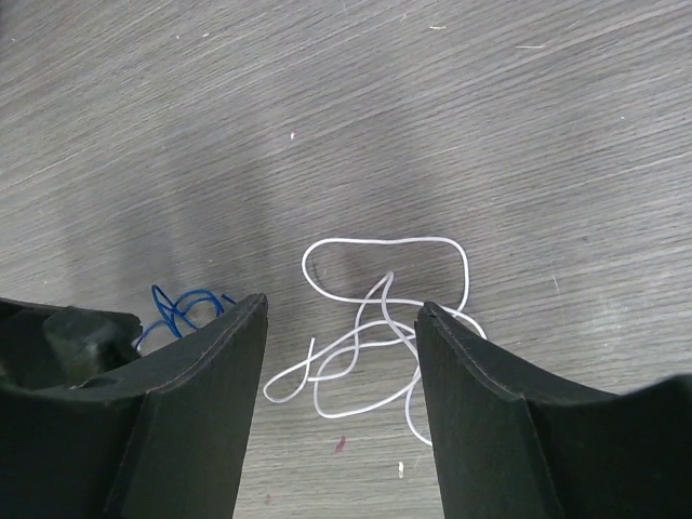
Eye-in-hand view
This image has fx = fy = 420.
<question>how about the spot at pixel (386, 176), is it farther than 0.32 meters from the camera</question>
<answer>no</answer>
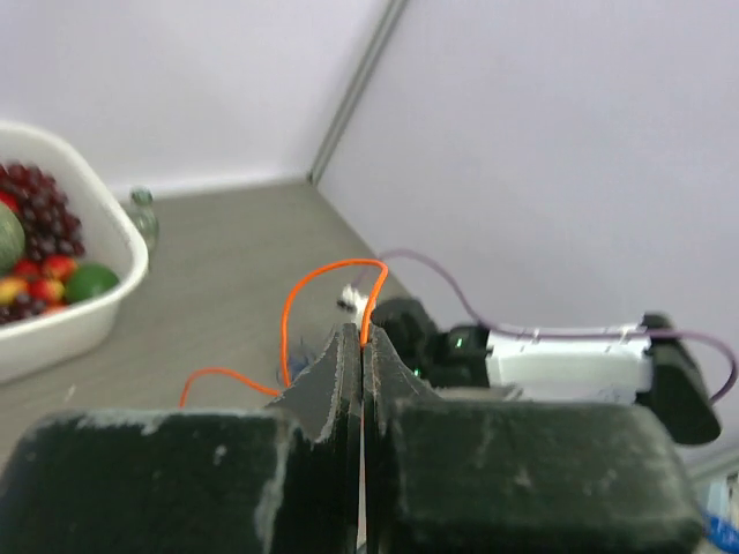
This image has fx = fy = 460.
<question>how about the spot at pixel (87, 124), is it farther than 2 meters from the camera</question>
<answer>no</answer>
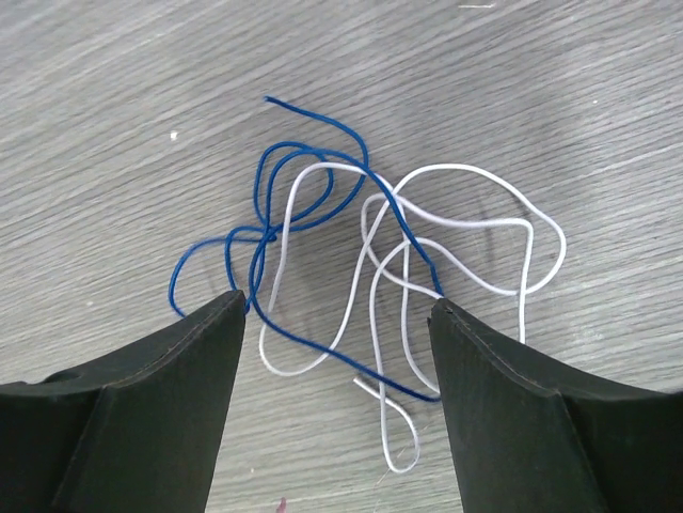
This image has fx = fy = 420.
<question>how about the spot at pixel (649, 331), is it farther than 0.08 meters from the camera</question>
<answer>yes</answer>
